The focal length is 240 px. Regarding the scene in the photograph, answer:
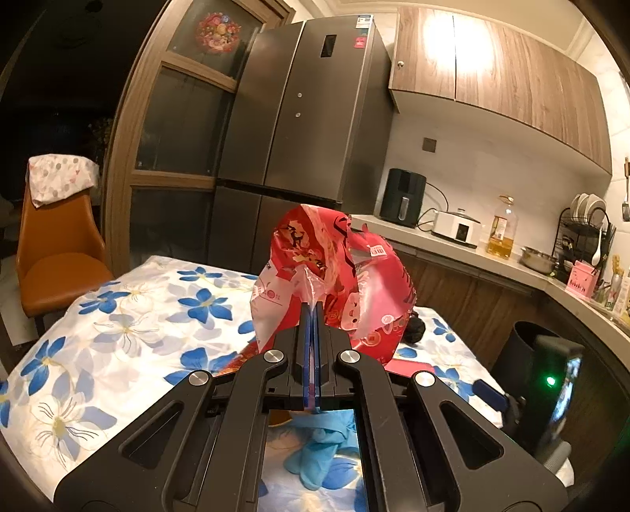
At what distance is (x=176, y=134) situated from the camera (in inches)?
37.55

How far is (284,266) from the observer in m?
0.161

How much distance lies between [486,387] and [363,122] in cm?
101.6

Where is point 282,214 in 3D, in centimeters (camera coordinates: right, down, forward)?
(-12.6, -15.3, 101.3)

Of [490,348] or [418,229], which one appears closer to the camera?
[490,348]

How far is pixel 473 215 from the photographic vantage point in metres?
1.217

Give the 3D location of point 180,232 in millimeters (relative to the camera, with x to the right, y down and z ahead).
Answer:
(-719, -96, 1162)

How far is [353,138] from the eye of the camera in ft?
2.881

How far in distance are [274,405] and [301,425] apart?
0.156 m

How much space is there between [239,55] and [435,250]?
60.53 inches

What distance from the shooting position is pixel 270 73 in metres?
0.949

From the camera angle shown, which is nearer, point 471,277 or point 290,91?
point 471,277

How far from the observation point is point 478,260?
787 mm

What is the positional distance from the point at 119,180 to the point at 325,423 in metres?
1.104

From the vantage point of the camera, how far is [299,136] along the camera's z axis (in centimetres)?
92.8

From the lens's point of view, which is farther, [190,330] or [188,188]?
[188,188]

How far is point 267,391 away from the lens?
0.069m

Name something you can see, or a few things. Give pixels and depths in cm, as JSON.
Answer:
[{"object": "tabletop", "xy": [130, 327], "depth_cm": 24.5}, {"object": "red bag", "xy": [335, 276], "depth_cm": 14.5}]
